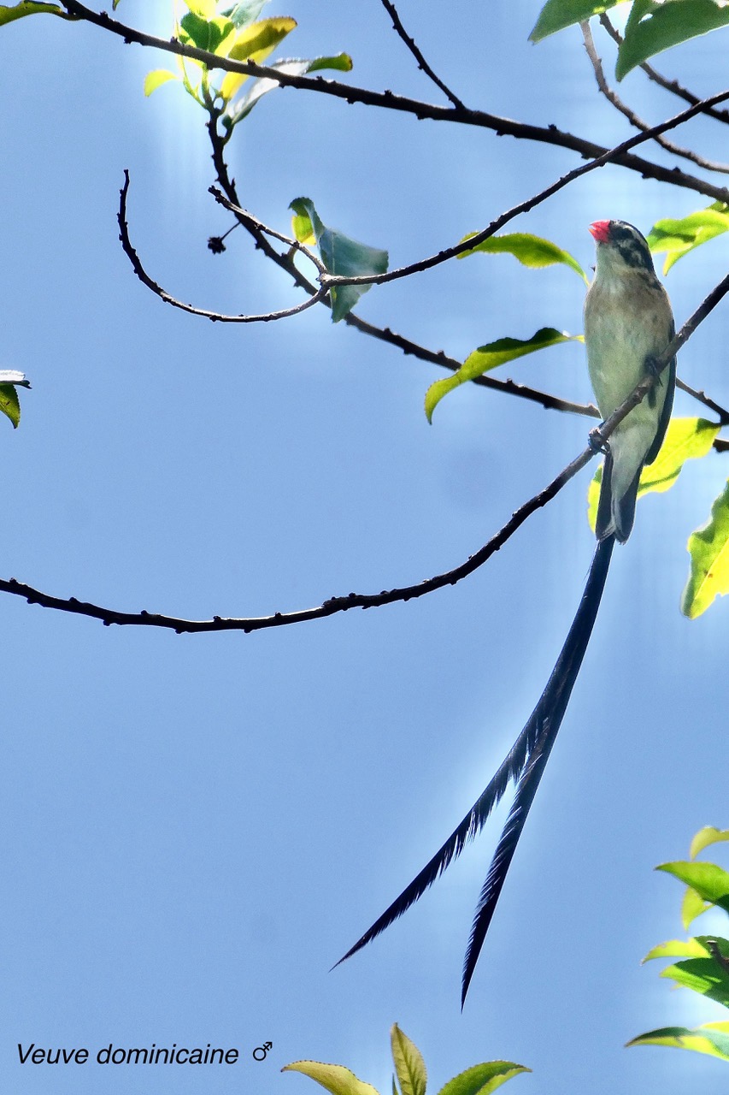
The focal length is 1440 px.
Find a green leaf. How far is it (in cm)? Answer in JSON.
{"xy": [492, 360], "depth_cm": 49.3}
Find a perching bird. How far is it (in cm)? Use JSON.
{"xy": [632, 445], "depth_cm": 60.4}
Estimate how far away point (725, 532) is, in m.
0.537
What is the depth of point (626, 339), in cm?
63.7
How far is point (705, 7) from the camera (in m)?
0.421
